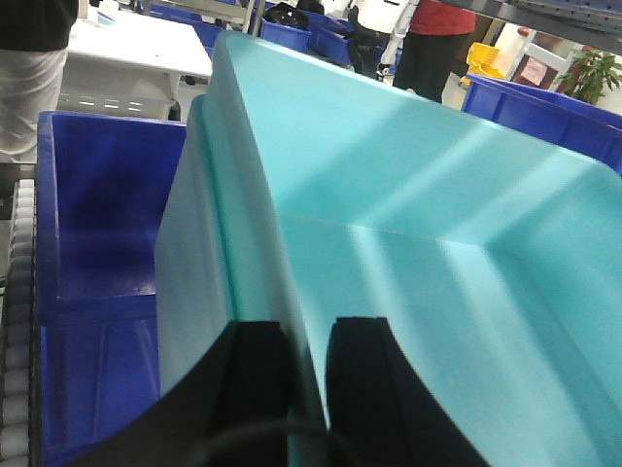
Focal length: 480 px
Which is the far one, the surface at (x=162, y=130) or the surface at (x=330, y=166)?
Answer:
The farther one is the surface at (x=162, y=130).
How far is the surface at (x=473, y=337) from the surface at (x=162, y=130) in centimeters?
Answer:
Best guess: 57.0 cm.
Between the surface at (x=319, y=142) and the surface at (x=497, y=279), which is at greater depth?
Answer:
The surface at (x=497, y=279), I'd say.
